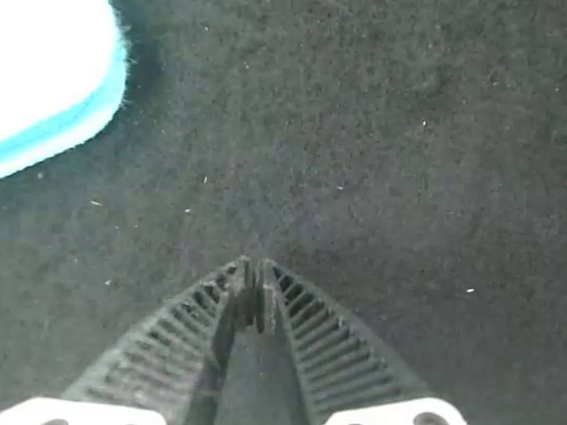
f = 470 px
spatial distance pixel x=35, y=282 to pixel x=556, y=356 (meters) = 0.162
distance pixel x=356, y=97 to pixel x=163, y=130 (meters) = 0.062
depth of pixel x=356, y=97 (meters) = 0.146
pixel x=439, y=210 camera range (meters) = 0.144
